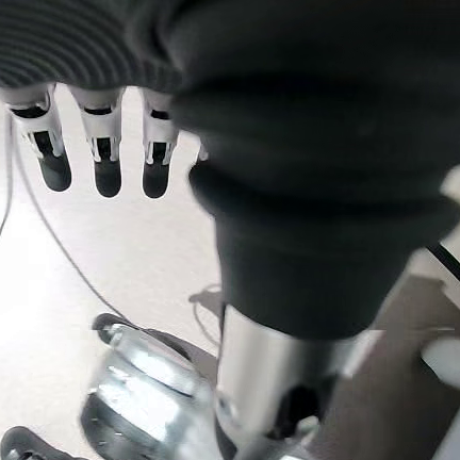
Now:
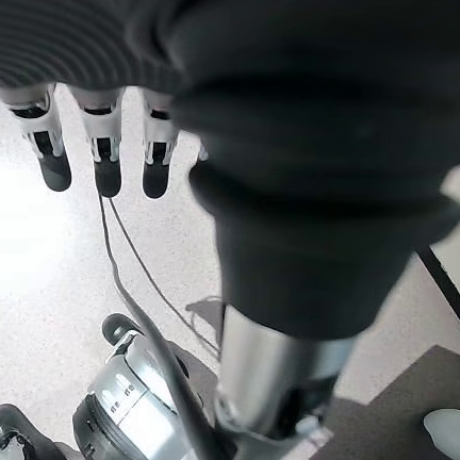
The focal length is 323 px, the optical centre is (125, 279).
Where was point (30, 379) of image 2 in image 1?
[34, 397]
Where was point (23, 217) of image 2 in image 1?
out of view
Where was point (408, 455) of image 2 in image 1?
[414, 391]
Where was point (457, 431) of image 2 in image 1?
[454, 359]
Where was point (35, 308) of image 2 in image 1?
[26, 325]
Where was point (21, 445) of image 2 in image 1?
out of view
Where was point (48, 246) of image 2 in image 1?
[26, 262]
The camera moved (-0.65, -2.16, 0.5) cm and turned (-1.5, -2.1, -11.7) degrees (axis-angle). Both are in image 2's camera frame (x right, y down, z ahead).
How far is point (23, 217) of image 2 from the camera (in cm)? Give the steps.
Same point in image 1: out of view, so can't triangulate
Estimated depth ≈ 63.9 cm
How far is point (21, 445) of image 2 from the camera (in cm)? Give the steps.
Same point in image 1: out of view, so can't triangulate
Estimated depth ≈ 53.8 cm
